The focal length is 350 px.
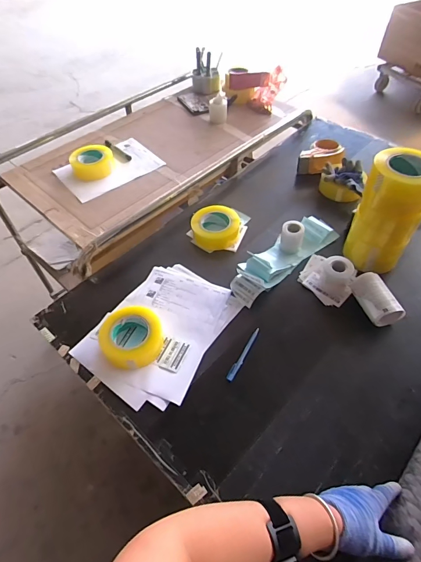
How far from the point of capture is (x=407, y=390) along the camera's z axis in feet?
2.234

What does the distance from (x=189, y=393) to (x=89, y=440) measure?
117.7 centimetres

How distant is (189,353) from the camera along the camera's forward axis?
742 mm

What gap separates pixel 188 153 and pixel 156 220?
361 mm

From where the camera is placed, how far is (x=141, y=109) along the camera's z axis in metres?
1.470

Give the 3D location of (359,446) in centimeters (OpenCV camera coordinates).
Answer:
(26.1, 29.0, 61.3)

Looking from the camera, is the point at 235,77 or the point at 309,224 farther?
the point at 235,77

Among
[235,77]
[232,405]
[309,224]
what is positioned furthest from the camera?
[235,77]

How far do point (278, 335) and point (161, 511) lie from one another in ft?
3.201

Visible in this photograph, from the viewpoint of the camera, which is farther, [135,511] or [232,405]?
[135,511]

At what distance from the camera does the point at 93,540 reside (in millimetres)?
1276

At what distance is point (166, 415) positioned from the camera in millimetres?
665

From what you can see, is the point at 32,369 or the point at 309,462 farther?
the point at 32,369

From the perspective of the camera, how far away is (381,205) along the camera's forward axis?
75.9 cm

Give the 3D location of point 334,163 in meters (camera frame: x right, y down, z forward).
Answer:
(0.395, -0.375, 1.111)

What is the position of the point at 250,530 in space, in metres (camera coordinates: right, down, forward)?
(0.044, 0.273, 0.382)

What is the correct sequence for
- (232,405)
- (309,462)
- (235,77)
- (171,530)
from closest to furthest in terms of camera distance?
(171,530) → (309,462) → (232,405) → (235,77)

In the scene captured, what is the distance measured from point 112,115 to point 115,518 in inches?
61.71

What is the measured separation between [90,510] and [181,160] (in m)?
1.332

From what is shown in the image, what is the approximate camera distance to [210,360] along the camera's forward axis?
2.406ft

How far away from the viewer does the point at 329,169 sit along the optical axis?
3.457 ft

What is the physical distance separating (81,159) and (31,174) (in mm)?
177

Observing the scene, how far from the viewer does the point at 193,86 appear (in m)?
1.558
